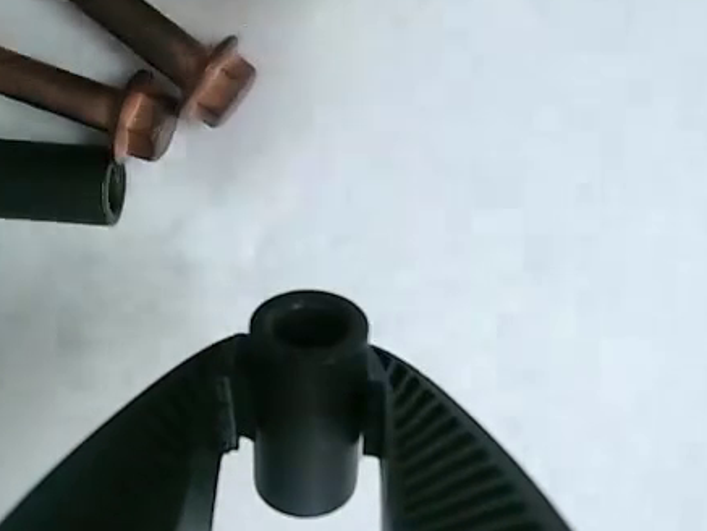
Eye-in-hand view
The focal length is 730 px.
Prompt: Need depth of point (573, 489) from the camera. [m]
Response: Approx. 0.200 m

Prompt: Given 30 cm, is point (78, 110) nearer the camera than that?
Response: Yes

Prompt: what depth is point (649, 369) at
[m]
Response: Approx. 0.184 m

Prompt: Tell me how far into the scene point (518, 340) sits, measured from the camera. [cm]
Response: Approx. 18.0 cm

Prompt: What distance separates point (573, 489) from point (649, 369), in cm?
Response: Approx. 4.1 cm

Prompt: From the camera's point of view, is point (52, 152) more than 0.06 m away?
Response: Yes

